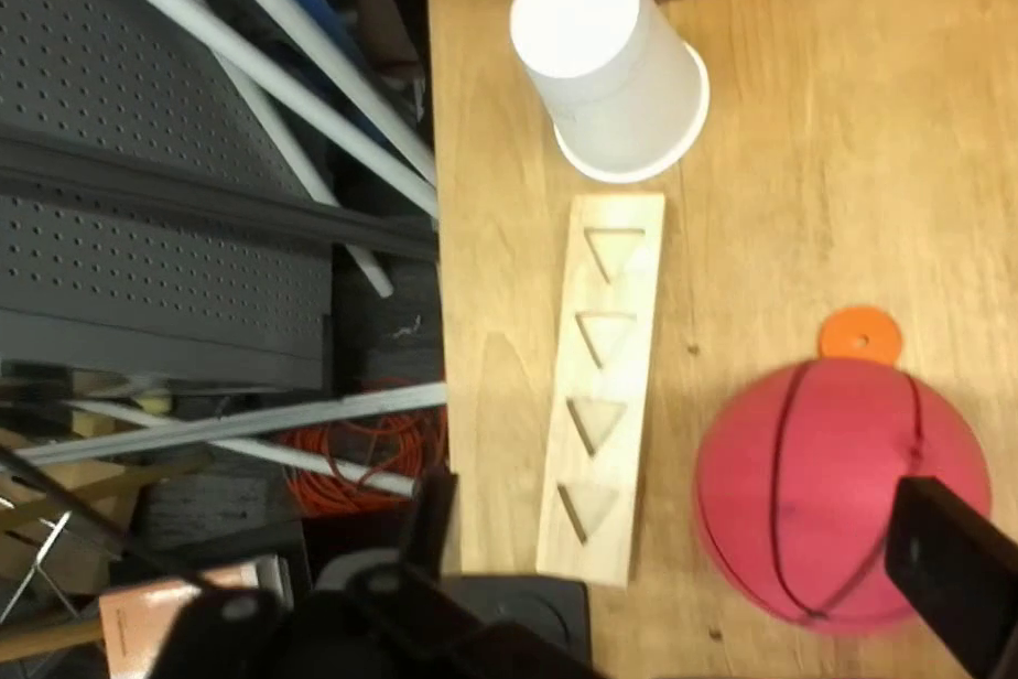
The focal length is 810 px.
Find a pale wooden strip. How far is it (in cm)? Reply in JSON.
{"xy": [606, 380], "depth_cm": 43.9}
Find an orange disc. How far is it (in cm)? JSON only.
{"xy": [862, 332], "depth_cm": 39.7}
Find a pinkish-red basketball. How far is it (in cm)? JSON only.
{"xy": [842, 474], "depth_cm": 36.5}
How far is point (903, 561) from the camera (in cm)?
15.4
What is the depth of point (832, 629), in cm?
38.1
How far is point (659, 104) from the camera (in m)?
0.41
